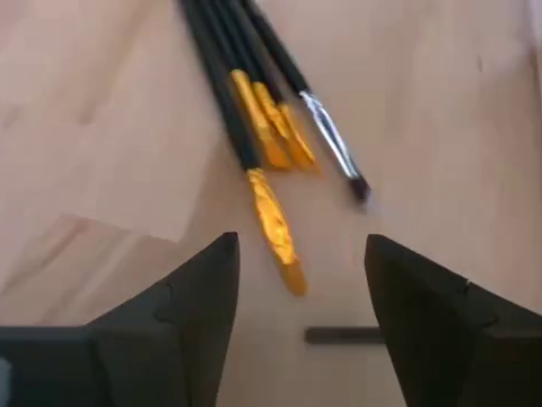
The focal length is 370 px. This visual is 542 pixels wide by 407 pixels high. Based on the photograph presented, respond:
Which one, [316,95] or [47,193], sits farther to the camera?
[316,95]

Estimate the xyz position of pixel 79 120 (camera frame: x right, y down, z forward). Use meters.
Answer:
(-0.069, -0.030, 0.132)

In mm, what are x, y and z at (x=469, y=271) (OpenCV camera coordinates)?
(72, 25, 130)

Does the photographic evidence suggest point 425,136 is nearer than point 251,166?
No

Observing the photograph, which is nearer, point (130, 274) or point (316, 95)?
point (130, 274)

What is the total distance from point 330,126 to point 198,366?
105mm

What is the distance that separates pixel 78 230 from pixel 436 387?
10.8 cm

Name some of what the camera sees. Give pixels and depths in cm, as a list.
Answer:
- brushes (255, 102): 14.0 cm

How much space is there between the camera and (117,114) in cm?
13.6

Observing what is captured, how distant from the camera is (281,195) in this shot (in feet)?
0.433

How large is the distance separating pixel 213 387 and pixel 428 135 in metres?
0.127

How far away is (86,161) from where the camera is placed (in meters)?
0.126

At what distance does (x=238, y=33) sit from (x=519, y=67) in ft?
0.454

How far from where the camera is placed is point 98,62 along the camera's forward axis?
5.65 inches

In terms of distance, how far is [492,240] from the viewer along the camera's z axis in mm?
137

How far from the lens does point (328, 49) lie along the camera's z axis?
0.164 m

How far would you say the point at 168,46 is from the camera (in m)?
0.152

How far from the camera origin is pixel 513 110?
0.166m
